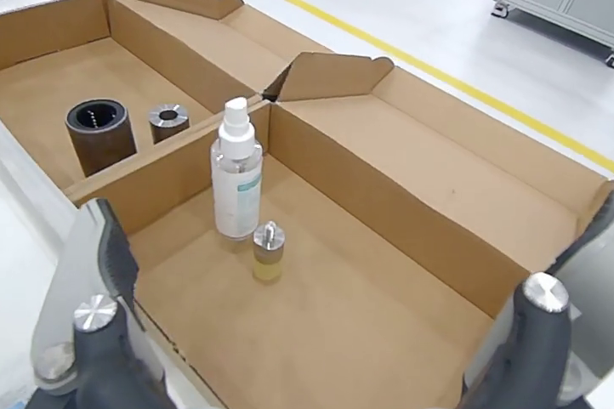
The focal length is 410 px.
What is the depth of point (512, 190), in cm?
44.4
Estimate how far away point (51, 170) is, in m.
0.39
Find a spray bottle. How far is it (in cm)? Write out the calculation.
Pixel: (235, 173)
Edge pixels: (211, 169), (262, 169)
Size in the image = 262 - 211 = 51 px
Actual size: about 3.9 cm
Distance = focal length * actual size / size in the image = 410 * 3.9 / 51 = 31.4 cm
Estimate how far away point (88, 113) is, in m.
0.36
